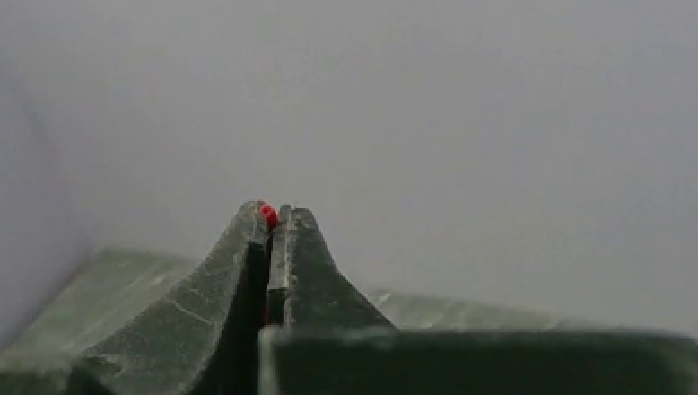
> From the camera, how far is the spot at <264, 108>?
79 cm
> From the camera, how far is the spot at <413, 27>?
65 cm
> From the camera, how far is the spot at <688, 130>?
60 cm
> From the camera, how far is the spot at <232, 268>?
10 cm
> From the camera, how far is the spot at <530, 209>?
72 cm
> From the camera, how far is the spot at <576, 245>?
72 cm
